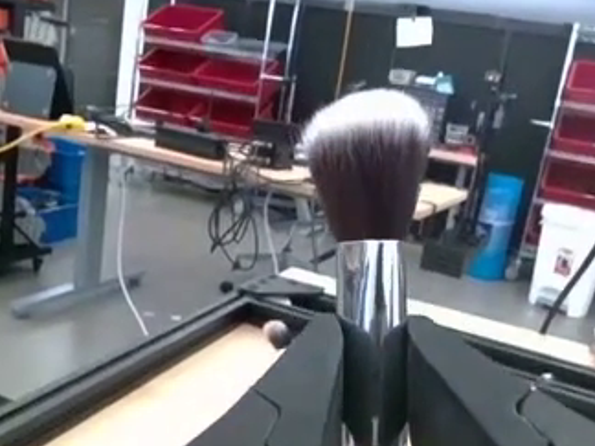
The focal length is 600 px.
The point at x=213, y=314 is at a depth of 0.46 meters.
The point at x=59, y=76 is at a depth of 2.26 meters.
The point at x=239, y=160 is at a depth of 1.82 meters.
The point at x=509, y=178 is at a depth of 3.66 meters.
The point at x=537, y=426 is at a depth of 0.06 meters.
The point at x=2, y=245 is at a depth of 2.68 meters.
